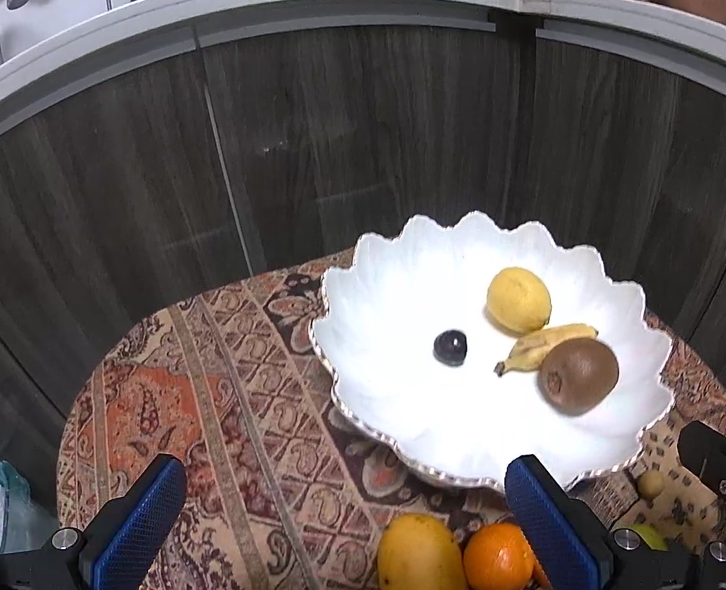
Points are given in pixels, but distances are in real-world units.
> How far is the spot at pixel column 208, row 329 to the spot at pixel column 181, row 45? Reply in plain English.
Close to 312 mm.
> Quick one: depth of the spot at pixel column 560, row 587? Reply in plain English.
61 mm or so.
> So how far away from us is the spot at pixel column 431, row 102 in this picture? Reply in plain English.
484 mm or so.
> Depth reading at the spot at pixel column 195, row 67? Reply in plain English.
Estimated at 341 mm.
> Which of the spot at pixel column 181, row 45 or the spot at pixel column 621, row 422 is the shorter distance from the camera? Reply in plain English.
The spot at pixel column 621, row 422 is nearer the lens.
